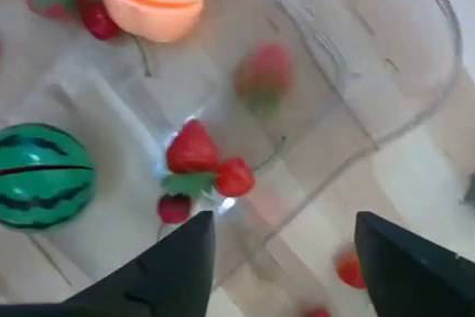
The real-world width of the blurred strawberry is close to 34 mm.
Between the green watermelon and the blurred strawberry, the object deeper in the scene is the blurred strawberry.
